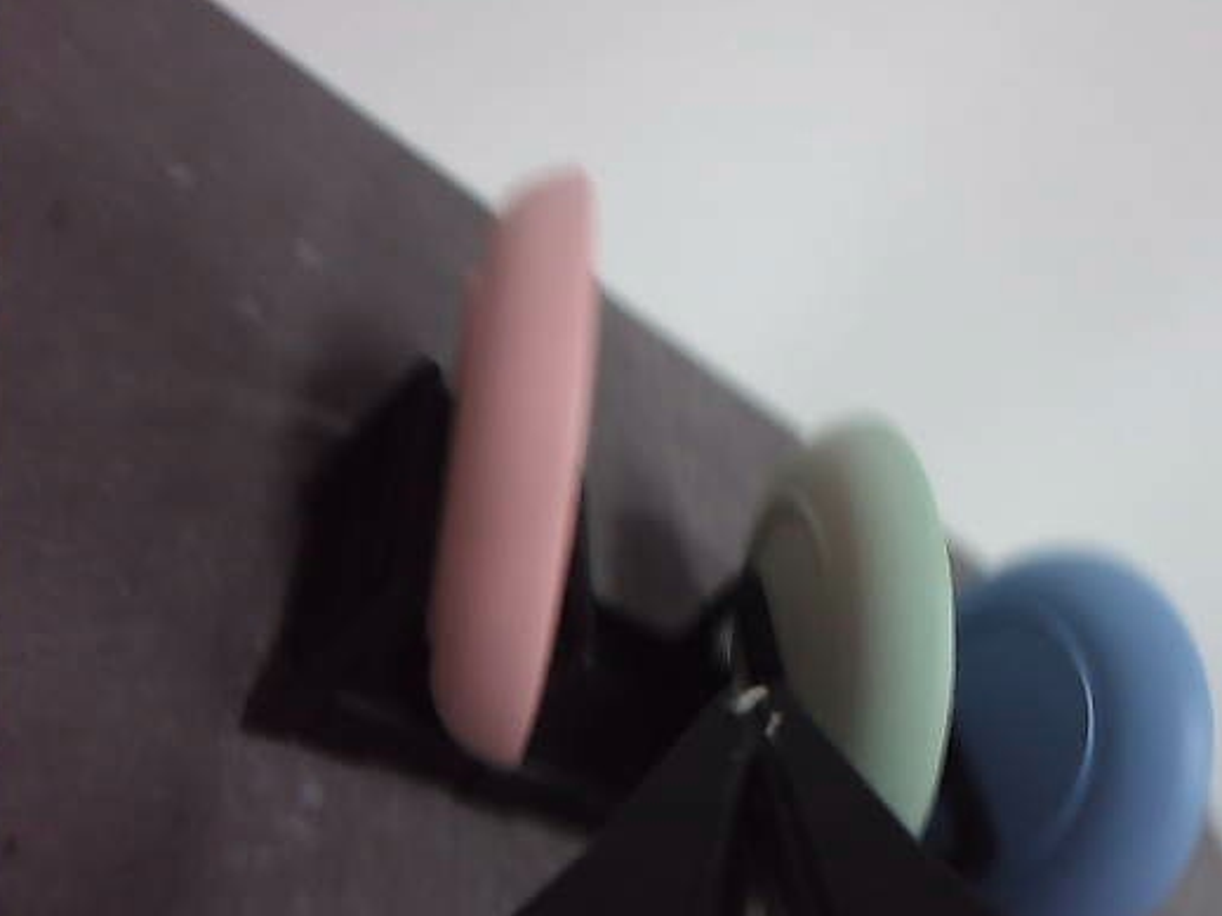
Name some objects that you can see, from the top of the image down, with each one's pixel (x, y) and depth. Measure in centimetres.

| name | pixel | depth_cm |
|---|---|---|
| pink plate | [523, 380] | 26.9 |
| green plate | [848, 554] | 38.0 |

